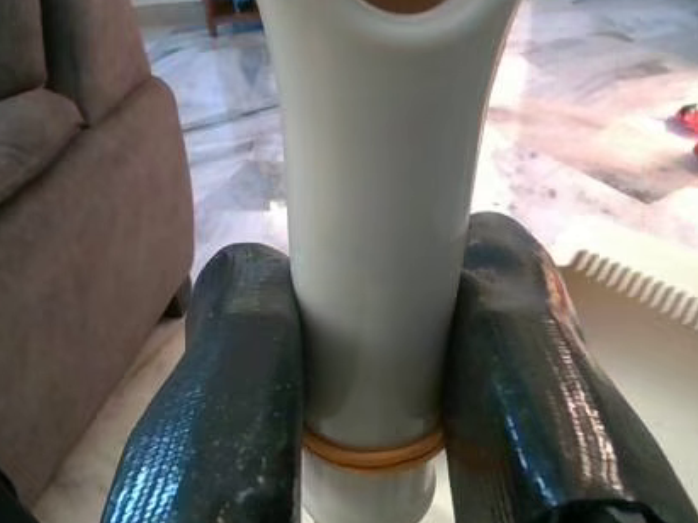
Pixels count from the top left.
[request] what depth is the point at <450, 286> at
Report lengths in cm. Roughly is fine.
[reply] 8 centimetres
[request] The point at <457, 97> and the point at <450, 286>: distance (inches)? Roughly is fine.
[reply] 1 inch
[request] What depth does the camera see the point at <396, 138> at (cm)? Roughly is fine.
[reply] 7 centimetres
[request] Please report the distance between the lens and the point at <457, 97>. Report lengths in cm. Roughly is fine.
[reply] 6 centimetres
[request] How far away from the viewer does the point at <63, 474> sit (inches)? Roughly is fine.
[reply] 42 inches
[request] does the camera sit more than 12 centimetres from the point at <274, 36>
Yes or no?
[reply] no
